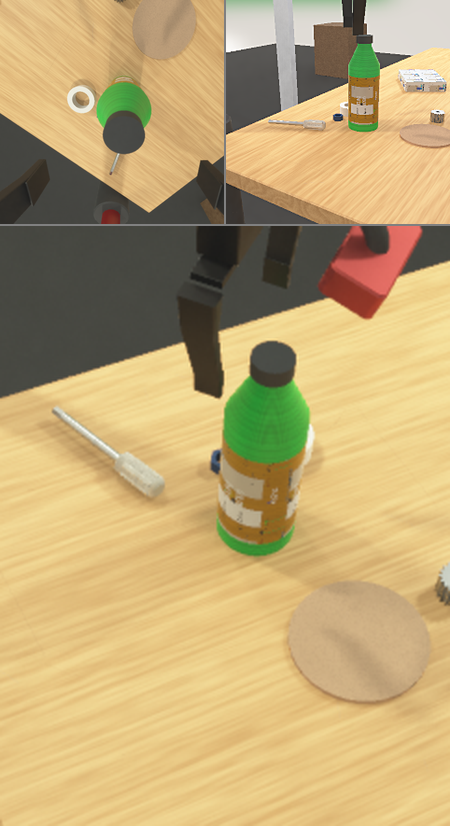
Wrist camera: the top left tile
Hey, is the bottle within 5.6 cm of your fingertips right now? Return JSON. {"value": true}
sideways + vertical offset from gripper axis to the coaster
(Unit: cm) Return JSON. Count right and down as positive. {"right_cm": 6.7, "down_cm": -12.8}
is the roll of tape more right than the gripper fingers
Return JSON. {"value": false}
